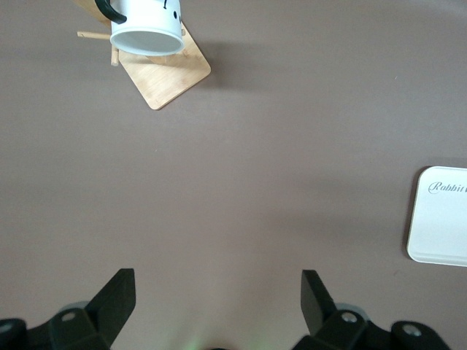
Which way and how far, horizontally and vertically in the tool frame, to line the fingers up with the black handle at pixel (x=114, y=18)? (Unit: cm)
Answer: left 13.1 / up 23.2
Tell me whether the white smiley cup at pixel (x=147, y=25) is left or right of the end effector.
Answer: left
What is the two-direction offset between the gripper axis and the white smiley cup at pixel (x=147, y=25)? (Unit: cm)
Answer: left 9.6 / up 22.9
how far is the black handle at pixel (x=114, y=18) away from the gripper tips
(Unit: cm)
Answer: 32.2
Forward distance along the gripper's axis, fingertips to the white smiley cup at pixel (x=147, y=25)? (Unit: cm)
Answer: 19.2
